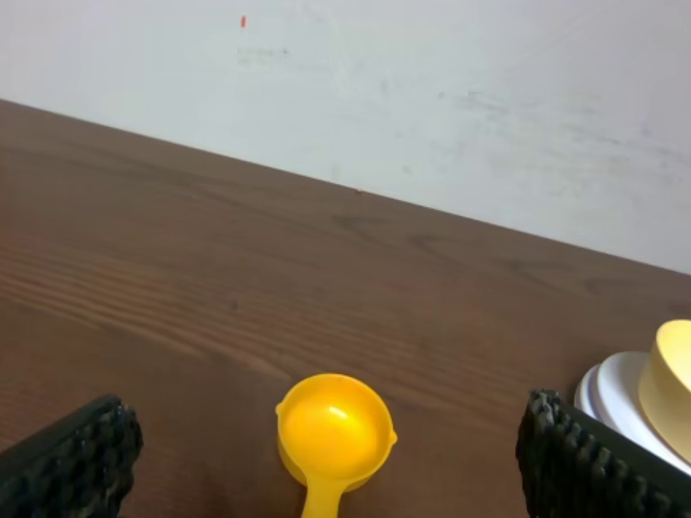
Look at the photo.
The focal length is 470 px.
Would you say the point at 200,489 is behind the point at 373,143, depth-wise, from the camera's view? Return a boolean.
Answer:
false
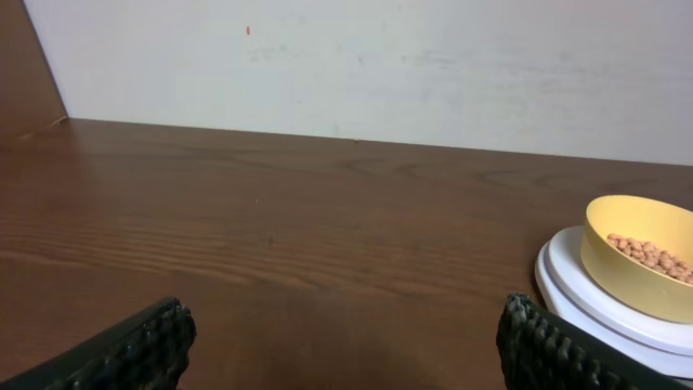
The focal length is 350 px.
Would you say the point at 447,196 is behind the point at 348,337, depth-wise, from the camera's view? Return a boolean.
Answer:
true
